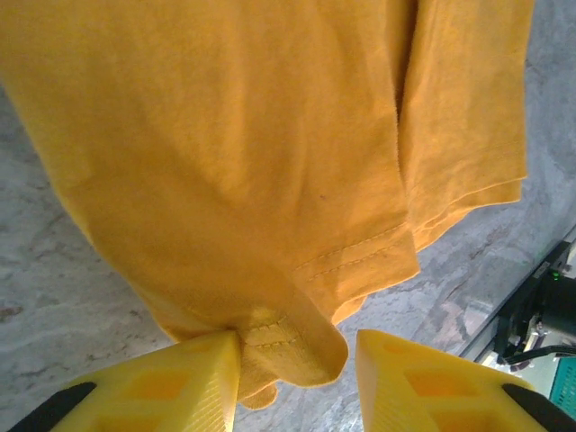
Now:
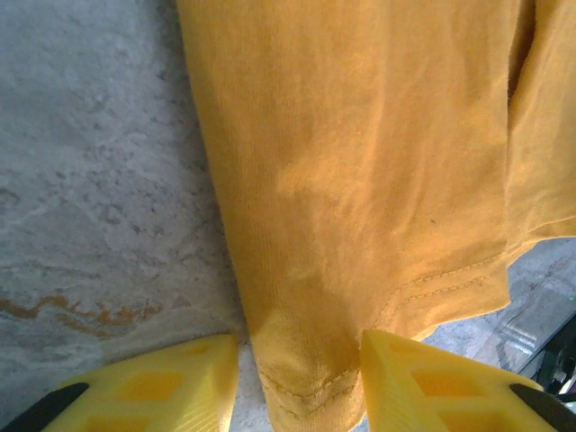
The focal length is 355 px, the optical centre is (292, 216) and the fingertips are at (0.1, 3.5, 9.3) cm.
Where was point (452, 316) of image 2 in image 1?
[362, 290]
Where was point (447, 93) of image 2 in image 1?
[321, 68]
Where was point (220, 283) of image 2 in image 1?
[93, 277]
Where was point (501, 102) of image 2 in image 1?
[383, 73]
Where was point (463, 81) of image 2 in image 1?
[337, 55]
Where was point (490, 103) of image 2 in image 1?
[369, 75]
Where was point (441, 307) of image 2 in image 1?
[349, 281]
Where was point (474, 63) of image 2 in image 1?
[346, 37]
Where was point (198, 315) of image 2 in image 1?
[71, 312]
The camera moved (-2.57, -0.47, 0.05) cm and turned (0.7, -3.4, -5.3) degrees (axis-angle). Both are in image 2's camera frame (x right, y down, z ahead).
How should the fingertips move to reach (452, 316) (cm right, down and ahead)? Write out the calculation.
Same point in image 1: (362, 290)
Lens distortion: small
With the camera's turn undone = (362, 290) rotated by (-0.7, 3.4, 5.3) degrees = (377, 303)
Shift in x = 377 - 452 = -75 px
Pixels from centre = 377 - 292 = 85 px
Depth = (focal length * move right - pixels from centre * move ahead) / shift = (355 * (-2.57) - 85 * 0.05) / (-75) = (-912.35 - 4.25) / (-75) = -916.6 / (-75) = 12.2 cm
Right of the camera = (x - centre x) * depth / focal length = (452 - 292) * 12.2 / 355 = 5.5 cm
Down from the camera = (y - centre y) * depth / focal length = (316 - 216) * 12.2 / 355 = 3.4 cm
Offset = (right, down, depth) - fingertips = (5.5, 3.4, 12.2) - (0.1, 3.5, 9.3) = (5.4, -0.1, 2.9) cm
Between the fingers? no
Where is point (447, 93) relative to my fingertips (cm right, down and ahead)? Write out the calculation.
Same point in image 1: (321, 68)
Lens distortion: small
With the camera's turn undone = (321, 68) rotated by (-0.7, 3.4, 5.3) degrees = (356, 76)
Shift in x = 356 - 447 = -91 px
Pixels from centre = 356 - 292 = 64 px
Depth = (focal length * move right - pixels from centre * move ahead) / shift = (355 * (-2.57) - 64 * 0.05) / (-91) = (-912.35 - 3.2) / (-91) = -915.55 / (-91) = 10.1 cm
Right of the camera = (x - centre x) * depth / focal length = (447 - 292) * 10.1 / 355 = 4.4 cm
Down from the camera = (y - centre y) * depth / focal length = (93 - 216) * 10.1 / 355 = -3.5 cm
Offset = (right, down, depth) - fingertips = (4.4, -3.5, 10.1) - (0.1, 3.5, 9.3) = (4.3, -7.0, 0.8) cm
Between the fingers? no
